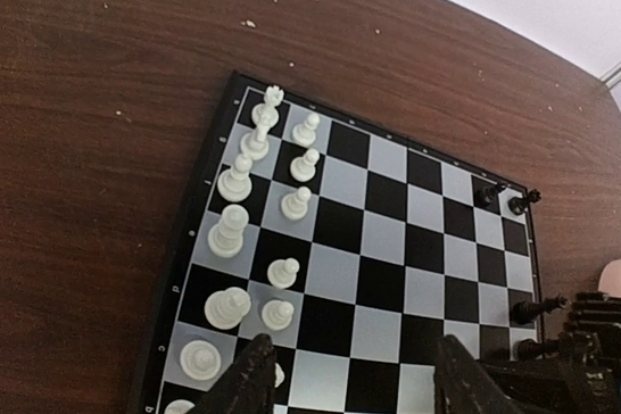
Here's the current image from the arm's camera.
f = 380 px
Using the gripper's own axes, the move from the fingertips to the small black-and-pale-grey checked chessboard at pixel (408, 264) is 3 cm to the right, 8 cm down and 13 cm forward.
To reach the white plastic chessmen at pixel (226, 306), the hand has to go left.
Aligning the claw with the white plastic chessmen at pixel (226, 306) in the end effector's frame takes 6 cm to the left and 5 cm down.
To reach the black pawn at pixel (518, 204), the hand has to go right.
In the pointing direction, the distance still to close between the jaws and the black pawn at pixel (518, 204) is 20 cm.
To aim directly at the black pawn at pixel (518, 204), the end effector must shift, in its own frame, down.
